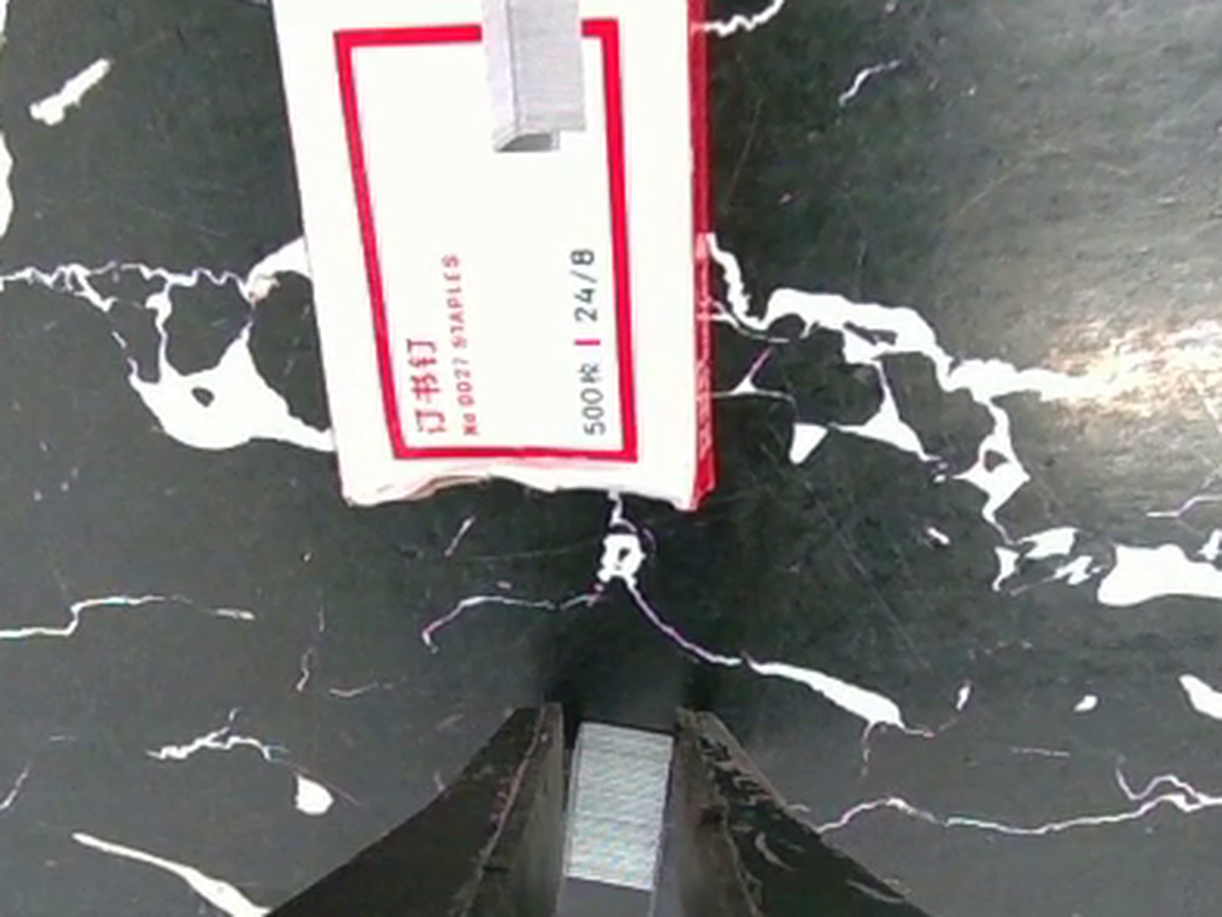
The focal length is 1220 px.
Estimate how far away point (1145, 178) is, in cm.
11.7
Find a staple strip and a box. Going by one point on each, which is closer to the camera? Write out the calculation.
Staple strip: pixel (617, 809), depth ≈ 15.9 cm
Box: pixel (517, 237), depth ≈ 11.7 cm
Comparison: 11.7 < 15.9
Answer: box
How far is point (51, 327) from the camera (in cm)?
14.1
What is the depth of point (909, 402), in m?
0.129
